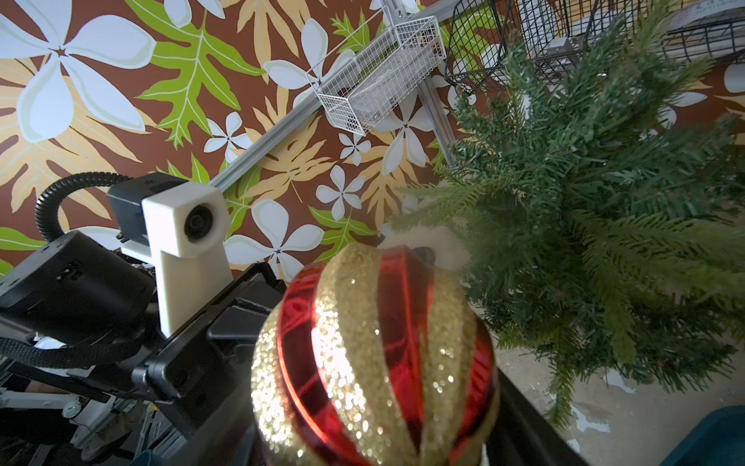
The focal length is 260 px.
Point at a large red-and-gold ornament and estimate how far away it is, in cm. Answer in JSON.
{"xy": [373, 374], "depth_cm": 5.9}
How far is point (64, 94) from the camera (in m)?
0.45
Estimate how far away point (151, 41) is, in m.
0.48
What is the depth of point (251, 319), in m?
0.16
